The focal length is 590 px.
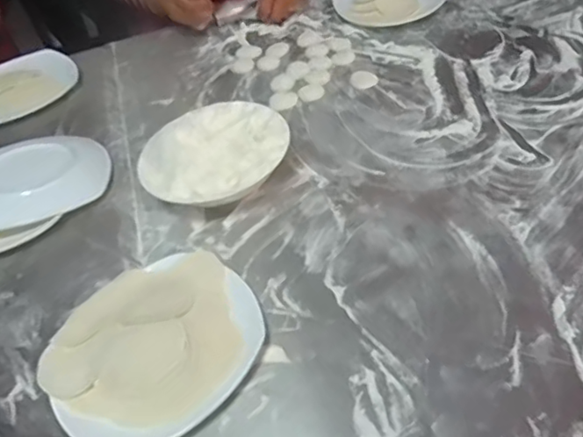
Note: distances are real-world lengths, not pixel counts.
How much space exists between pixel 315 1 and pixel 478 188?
585mm

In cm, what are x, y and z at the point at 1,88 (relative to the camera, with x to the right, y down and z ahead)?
(-45.5, -21.6, 100.0)

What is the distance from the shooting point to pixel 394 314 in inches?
22.53

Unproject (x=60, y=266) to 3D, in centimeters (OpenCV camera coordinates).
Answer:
(-25.0, 4.5, 71.9)

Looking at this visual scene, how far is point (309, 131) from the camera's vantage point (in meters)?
0.788

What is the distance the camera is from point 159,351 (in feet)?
1.886

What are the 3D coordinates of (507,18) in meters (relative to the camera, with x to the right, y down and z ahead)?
(0.361, -0.333, 0.911)

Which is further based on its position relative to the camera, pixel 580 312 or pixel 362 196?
pixel 362 196

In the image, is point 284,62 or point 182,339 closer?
point 182,339

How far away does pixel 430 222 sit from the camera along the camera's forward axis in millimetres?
638

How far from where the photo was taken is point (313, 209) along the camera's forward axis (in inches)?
27.09

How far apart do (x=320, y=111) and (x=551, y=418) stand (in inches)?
19.12

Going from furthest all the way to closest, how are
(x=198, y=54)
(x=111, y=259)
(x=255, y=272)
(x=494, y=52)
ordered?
(x=198, y=54) → (x=494, y=52) → (x=111, y=259) → (x=255, y=272)

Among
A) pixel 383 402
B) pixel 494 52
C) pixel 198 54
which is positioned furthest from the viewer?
pixel 198 54

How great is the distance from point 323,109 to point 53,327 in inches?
16.16

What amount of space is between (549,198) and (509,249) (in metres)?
0.089

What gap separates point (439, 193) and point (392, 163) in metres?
0.077

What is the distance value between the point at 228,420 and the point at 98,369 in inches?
4.94

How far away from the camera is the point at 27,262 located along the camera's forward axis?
0.734 meters

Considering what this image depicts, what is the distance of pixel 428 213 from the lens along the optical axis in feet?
2.126

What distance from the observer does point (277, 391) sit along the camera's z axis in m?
0.548

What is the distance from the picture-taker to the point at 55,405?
22.59 inches

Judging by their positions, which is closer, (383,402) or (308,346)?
(383,402)
